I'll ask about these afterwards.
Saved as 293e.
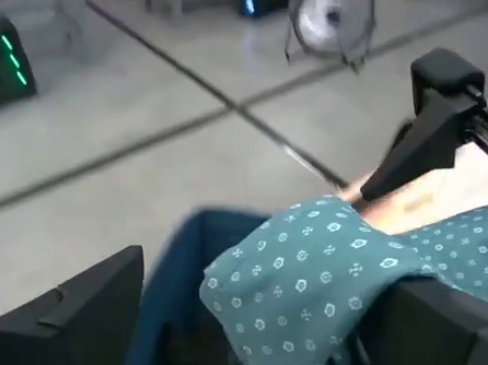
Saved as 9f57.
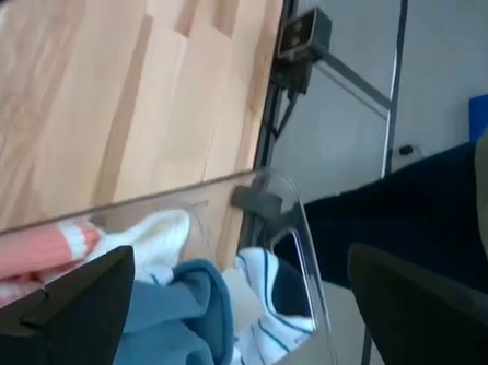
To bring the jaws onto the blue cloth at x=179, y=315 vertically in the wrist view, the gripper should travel 6.5cm down.
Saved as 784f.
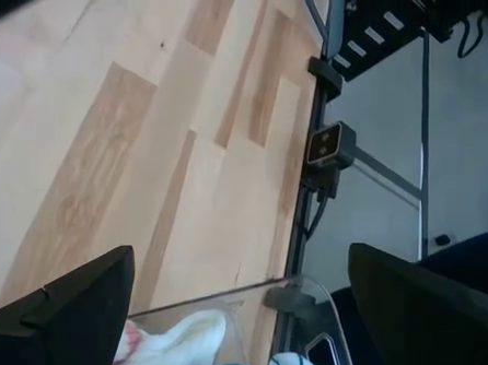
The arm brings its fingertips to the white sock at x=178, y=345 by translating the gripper 3.3cm left, 10.9cm down and 8.5cm forward.
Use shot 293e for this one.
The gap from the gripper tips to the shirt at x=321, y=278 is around 2.5cm.
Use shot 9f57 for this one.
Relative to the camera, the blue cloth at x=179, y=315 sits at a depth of 18.7cm.
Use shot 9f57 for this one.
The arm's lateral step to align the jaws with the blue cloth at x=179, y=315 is 2.8cm left.
